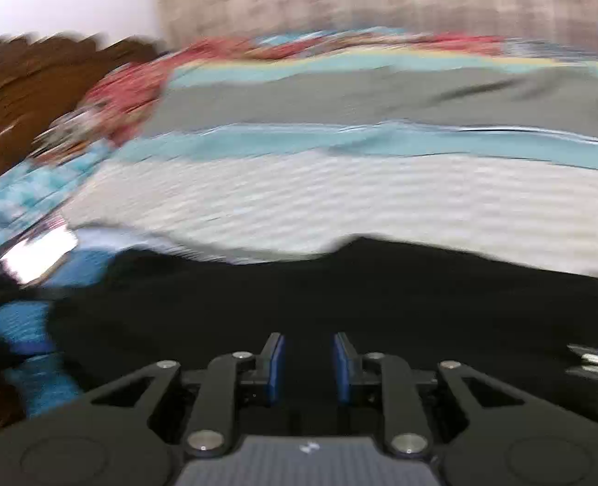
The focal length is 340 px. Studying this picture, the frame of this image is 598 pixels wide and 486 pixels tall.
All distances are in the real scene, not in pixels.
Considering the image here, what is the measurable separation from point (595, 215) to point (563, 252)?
0.103 m

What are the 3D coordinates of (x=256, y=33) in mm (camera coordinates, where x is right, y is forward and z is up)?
(-197, 1347, 939)

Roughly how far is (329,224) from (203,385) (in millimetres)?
342

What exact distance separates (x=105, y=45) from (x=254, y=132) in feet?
3.664

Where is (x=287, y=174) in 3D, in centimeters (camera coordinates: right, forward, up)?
(-1.8, 54.2, 10.8)

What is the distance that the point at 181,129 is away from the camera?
31.98 inches

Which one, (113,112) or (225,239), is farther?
(113,112)

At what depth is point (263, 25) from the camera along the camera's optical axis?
131.0cm

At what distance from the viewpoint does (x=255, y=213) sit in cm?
46.1

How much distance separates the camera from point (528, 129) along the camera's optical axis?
18.64 inches

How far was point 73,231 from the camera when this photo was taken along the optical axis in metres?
0.552

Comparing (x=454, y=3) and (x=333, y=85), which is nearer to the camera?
(x=333, y=85)

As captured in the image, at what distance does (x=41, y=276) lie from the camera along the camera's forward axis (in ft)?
1.475

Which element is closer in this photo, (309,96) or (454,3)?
(309,96)

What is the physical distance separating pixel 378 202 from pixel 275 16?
49.85 inches

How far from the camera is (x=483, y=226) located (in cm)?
33.0

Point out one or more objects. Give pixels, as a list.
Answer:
- black pants (407, 295)
- wooden headboard (14, 91)

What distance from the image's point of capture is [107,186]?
28.16 inches
